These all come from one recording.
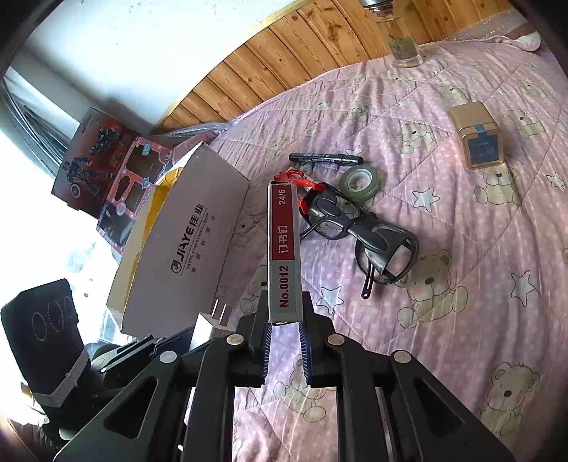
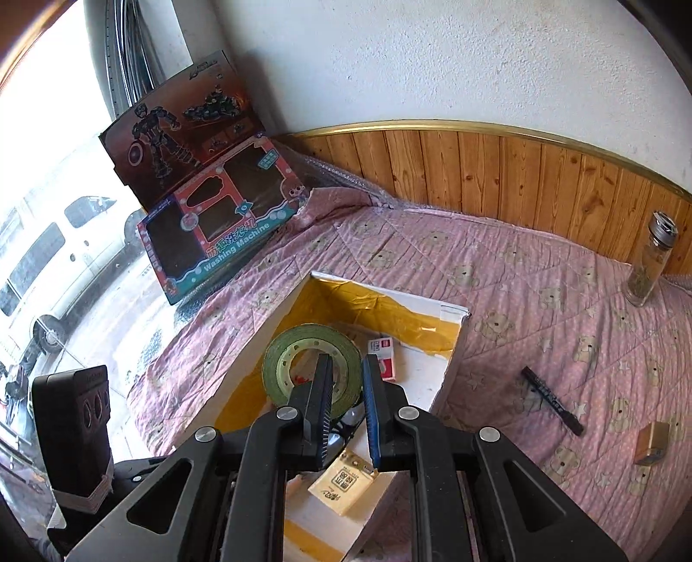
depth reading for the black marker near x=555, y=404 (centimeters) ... 25
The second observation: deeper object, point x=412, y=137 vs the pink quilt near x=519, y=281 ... point x=412, y=137
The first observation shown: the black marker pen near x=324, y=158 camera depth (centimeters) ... 28
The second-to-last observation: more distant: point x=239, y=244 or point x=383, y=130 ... point x=239, y=244
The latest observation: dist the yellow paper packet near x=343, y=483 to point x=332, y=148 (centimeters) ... 75
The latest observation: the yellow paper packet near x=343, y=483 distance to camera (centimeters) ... 25
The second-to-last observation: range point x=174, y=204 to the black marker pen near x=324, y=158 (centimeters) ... 21
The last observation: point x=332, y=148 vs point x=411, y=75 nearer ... point x=411, y=75
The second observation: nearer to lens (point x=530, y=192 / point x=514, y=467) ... point x=514, y=467
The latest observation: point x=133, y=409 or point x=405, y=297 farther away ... point x=133, y=409
